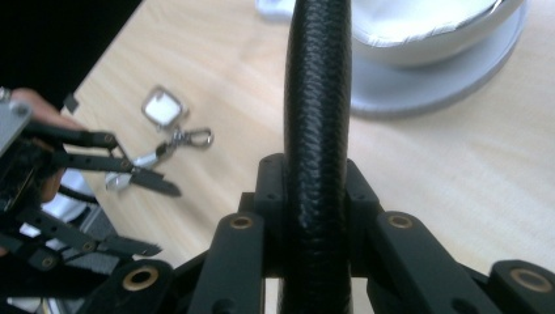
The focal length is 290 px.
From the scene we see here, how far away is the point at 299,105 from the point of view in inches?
3.23

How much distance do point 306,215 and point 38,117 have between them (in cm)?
21.6

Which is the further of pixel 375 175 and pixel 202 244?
pixel 202 244

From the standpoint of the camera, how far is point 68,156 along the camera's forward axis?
19.7cm

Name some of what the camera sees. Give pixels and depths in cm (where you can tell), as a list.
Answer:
- black leather wallet (318, 98): 8.0 cm
- keyring (164, 109)

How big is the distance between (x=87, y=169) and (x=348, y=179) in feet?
0.647

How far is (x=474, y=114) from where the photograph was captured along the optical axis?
0.660 feet

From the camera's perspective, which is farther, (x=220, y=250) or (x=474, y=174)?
(x=474, y=174)

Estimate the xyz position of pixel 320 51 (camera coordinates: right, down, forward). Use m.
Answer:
(0.012, -0.030, 0.082)

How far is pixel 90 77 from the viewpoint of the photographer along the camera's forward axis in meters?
0.461

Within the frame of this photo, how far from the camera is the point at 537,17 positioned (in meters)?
0.205

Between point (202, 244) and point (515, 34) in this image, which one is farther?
point (202, 244)

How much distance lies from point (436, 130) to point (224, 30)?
268mm

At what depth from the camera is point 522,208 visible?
0.568 feet

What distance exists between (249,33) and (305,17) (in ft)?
0.878

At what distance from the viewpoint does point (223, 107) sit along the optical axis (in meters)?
0.308

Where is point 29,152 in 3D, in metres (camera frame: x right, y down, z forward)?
(-0.158, -0.003, 0.181)

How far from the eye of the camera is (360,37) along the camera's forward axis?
181 mm
